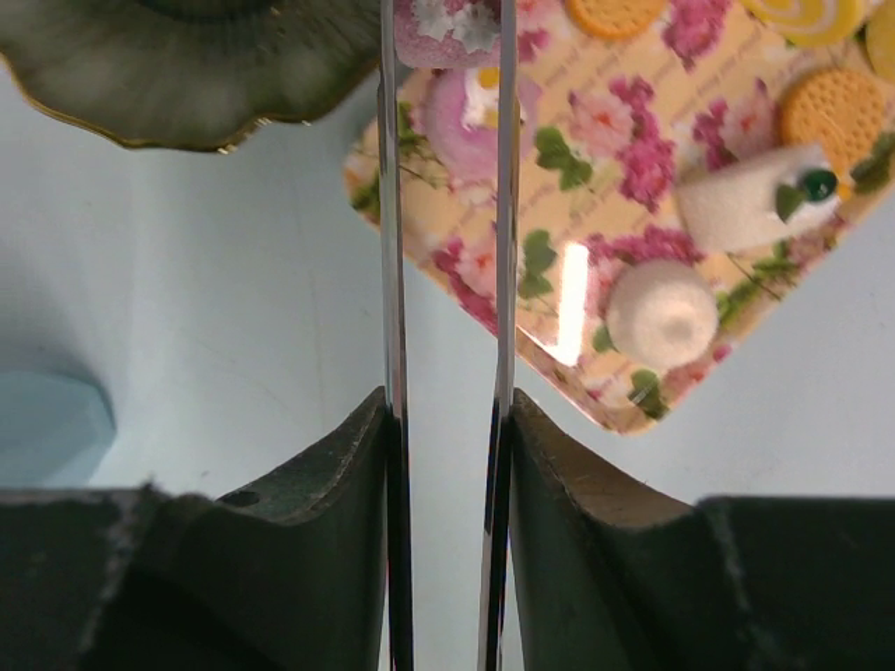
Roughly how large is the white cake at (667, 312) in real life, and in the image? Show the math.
True size ≈ 5.3 cm
Edges: (608, 332), (713, 297)
Size in pixels = √((713 - 608)² + (332 - 297)²) = 111 px
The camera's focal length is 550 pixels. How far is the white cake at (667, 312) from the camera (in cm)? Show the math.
Distance from the camera = focal length · true size / size in pixels = 550 · 5.3 / 111 = 26.3 cm
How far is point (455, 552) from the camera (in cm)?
32.7
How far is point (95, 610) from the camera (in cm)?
3.1
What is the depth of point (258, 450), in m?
0.313
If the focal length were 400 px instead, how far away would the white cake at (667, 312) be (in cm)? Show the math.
Distance from the camera = focal length · true size / size in pixels = 400 · 5.3 / 111 = 19.1 cm
